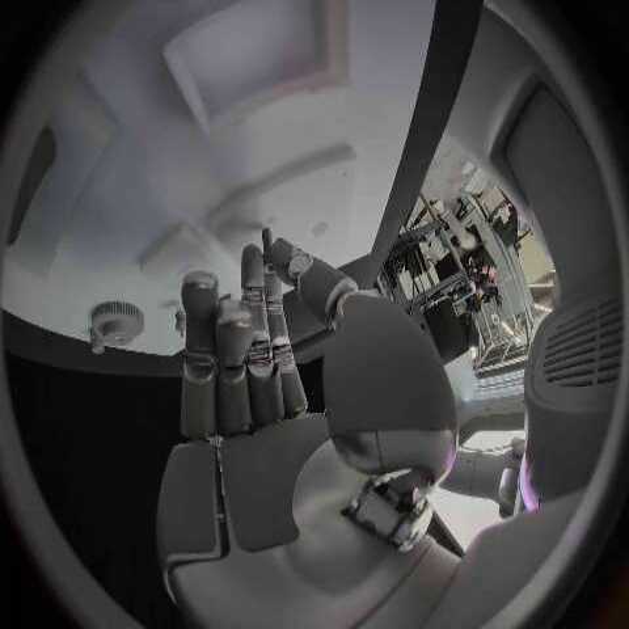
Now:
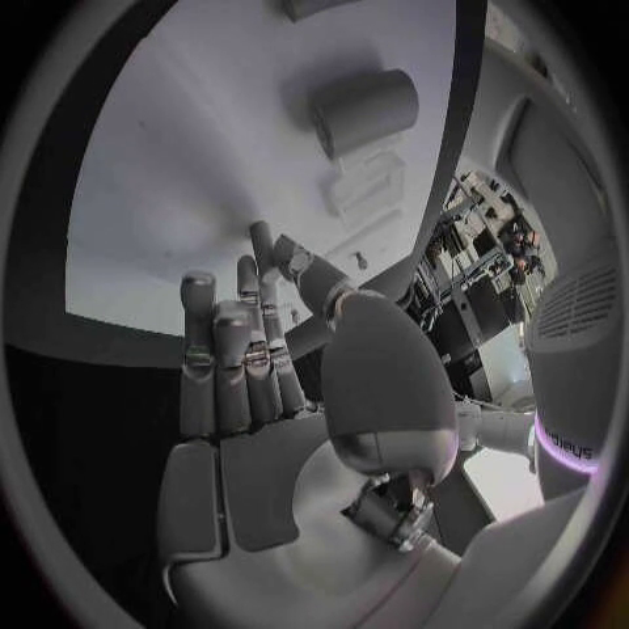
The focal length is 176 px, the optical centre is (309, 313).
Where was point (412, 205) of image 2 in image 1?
[375, 153]
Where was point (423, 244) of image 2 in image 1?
[388, 243]
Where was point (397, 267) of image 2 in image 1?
[350, 272]
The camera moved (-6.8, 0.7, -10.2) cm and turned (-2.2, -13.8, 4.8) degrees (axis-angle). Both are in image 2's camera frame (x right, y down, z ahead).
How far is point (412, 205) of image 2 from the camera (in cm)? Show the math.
Same point in image 1: (375, 153)
Lens distortion: too large to triangulate
Depth by eye ~ 19.1 cm
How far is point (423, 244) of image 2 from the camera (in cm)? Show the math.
Same point in image 1: (388, 243)
Lens distortion: too large to triangulate
Depth by eye ~ 31.1 cm
